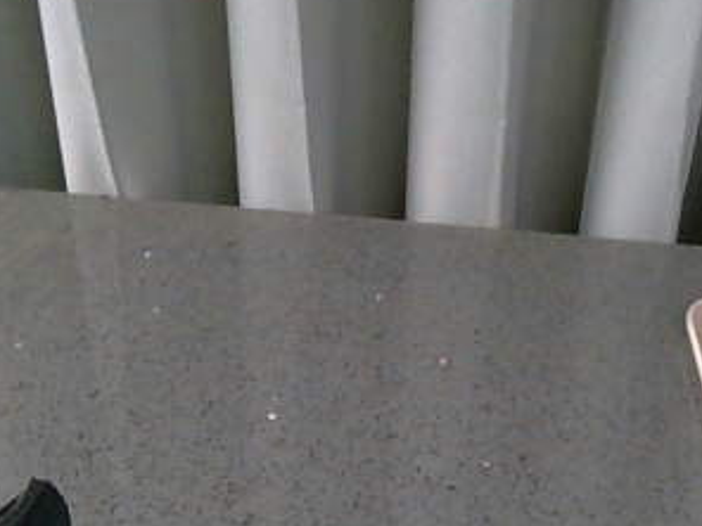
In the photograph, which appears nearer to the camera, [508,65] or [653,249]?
[508,65]

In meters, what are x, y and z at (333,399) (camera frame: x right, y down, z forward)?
(-0.010, 0.074, 0.510)

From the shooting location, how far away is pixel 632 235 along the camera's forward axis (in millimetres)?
695

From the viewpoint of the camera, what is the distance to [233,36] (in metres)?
0.657

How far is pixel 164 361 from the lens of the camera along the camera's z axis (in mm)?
541

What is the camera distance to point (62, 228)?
69.1cm

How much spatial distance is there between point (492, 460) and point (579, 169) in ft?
1.032

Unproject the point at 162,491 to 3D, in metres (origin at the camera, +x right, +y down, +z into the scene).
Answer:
(-0.089, 0.108, 0.442)

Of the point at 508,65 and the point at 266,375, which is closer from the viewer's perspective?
the point at 266,375

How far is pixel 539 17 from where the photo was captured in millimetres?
636

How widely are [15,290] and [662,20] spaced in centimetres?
44.9

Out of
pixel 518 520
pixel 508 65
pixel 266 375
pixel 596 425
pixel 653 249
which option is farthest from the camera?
pixel 653 249

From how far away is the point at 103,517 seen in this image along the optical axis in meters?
0.426

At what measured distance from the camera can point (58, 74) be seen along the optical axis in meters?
0.677

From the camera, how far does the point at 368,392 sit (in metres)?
0.515

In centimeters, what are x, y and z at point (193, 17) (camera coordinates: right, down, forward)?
(-11.3, -17.5, 68.8)

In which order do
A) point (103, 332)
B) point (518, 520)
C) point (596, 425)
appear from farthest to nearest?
point (103, 332)
point (596, 425)
point (518, 520)

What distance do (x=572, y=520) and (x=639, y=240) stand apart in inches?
12.42

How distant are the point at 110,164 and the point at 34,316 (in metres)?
0.165

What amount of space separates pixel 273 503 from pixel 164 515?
50 mm

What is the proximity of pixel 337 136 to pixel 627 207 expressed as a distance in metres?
0.216

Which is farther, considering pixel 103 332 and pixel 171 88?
pixel 171 88

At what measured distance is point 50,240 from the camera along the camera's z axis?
2.216 ft
